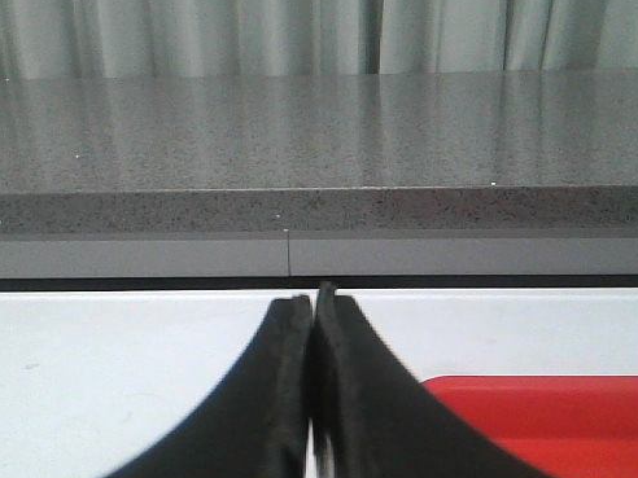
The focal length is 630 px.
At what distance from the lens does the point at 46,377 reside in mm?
472

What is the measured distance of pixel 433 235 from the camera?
0.560 m

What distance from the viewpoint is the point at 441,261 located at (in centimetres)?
57.5

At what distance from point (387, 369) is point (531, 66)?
1.134 metres

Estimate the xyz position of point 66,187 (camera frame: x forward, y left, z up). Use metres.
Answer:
(0.565, 0.225, 0.046)

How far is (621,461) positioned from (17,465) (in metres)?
0.352

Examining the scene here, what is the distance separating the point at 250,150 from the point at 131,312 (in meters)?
0.211

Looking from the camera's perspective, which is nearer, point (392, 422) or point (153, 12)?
point (392, 422)

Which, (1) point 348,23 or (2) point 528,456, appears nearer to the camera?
(2) point 528,456

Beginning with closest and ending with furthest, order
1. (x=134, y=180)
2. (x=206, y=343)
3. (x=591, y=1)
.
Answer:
(x=206, y=343) < (x=134, y=180) < (x=591, y=1)

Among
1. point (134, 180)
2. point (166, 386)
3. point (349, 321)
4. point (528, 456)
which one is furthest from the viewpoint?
point (134, 180)

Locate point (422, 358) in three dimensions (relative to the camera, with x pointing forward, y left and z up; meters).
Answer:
(0.481, -0.076, -0.088)

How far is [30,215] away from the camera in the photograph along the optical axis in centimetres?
56.3

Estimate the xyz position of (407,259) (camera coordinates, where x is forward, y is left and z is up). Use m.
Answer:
(0.576, -0.080, -0.018)

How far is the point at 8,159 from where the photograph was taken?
0.656 meters

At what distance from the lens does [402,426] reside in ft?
0.248

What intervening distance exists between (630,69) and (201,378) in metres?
0.946

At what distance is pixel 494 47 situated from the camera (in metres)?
1.094

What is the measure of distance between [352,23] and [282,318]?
1.058m

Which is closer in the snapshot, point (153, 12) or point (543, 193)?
point (543, 193)

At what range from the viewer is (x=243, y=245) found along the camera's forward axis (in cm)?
57.2

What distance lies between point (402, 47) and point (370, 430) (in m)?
1.111

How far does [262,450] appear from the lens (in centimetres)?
7.1
